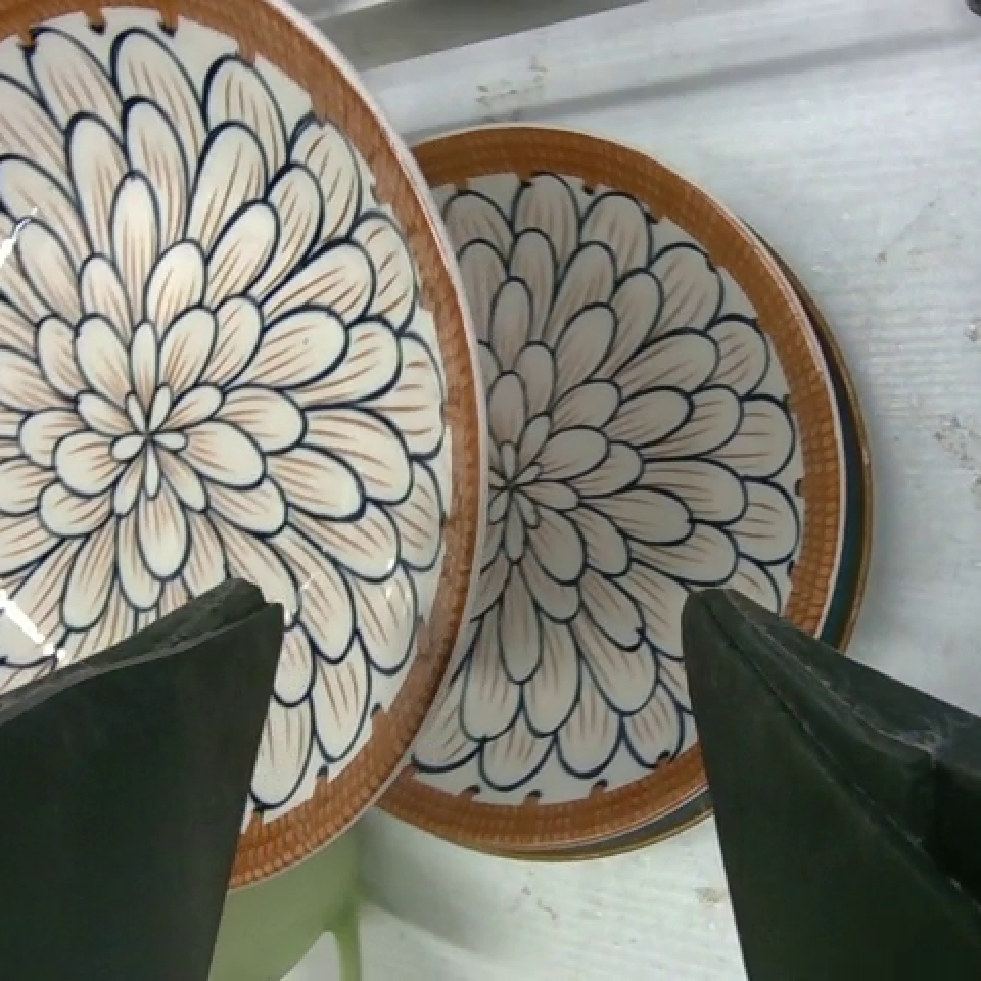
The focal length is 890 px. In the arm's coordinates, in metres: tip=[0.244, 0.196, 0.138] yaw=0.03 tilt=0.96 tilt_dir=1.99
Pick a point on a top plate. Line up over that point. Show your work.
Top plate: pixel (113, 240)
Going straight down, the gripper lands at: (477, 597)
Offset right in the image ≈ -0.109 m
Offset up in the image ≈ 0.078 m
Image right, in the arm's axes = (cos(yaw), sin(yaw)) = (cos(0.03), sin(0.03)) = (1.000, 0.030)
Image up, in the arm's axes = (-sin(yaw), cos(yaw)) = (-0.030, 1.000)
Move = offset right × image right + offset up × image up = -0.109 × (1.000, 0.030) + 0.078 × (-0.030, 1.000) = (-0.111, 0.075) m
Target = tip + move = (0.244, 0.196) + (-0.111, 0.075) = (0.133, 0.271) m
Length of the move = √((-0.111)² + 0.075²) = 0.134 m
Lined up to begin with (within 0.02 m)? 0.134 ≥ 0.02, so no
